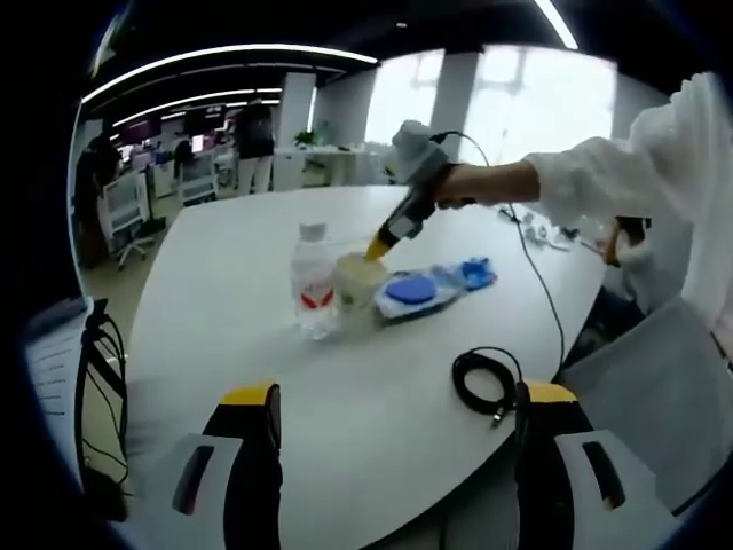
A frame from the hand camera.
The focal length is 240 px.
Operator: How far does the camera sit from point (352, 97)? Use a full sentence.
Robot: The camera is separated from point (352, 97) by 4034 millimetres.
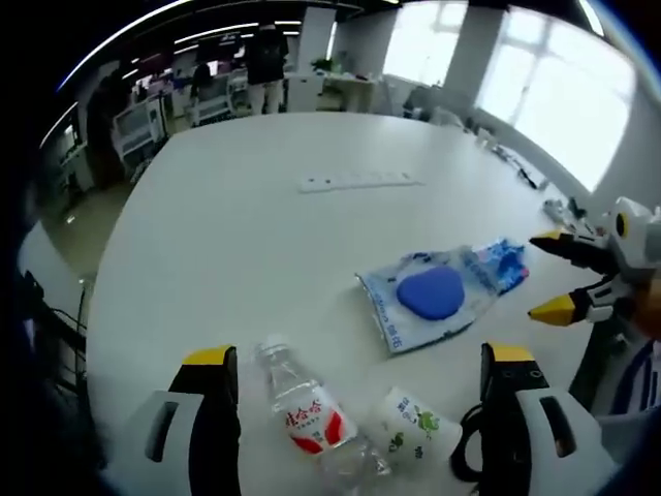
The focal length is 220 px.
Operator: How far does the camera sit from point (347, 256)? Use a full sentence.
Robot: The camera is separated from point (347, 256) by 313 millimetres.
